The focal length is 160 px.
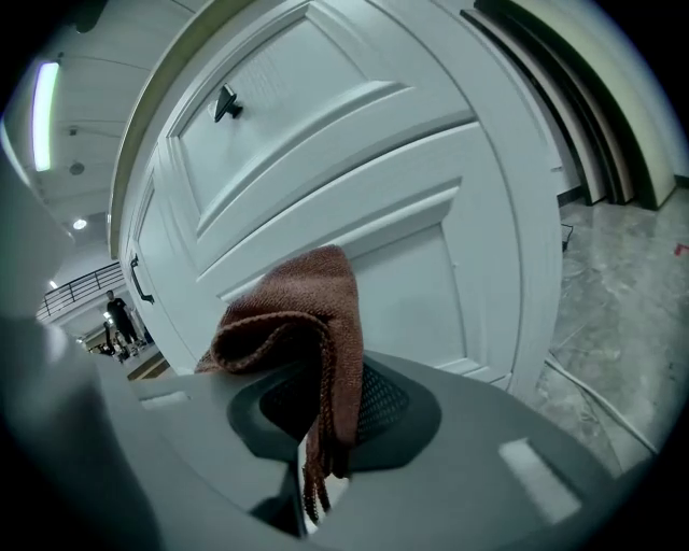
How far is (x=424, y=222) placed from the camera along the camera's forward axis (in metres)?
0.091

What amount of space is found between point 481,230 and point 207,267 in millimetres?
247

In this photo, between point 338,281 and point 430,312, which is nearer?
point 338,281

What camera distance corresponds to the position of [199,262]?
0.149 metres

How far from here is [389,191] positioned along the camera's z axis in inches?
3.44

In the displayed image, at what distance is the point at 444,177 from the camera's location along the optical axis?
3.05 inches

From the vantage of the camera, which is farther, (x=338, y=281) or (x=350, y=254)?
(x=350, y=254)

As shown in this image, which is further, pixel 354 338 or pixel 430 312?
pixel 430 312

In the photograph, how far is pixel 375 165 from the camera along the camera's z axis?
0.084 metres

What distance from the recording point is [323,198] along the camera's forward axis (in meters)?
0.096

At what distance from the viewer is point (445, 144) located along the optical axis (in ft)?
0.233

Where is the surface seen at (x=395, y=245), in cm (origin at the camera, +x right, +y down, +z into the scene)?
(3.3, -1.5, 10.2)

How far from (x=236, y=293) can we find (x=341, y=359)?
0.409 ft

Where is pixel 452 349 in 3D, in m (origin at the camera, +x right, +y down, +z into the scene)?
(0.092, 0.068, 0.115)

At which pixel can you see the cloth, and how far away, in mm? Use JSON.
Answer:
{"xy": [307, 312], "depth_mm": 77}

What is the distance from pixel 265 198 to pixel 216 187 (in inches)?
2.70

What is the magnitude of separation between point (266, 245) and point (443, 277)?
0.129 metres

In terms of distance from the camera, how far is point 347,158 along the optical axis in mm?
88
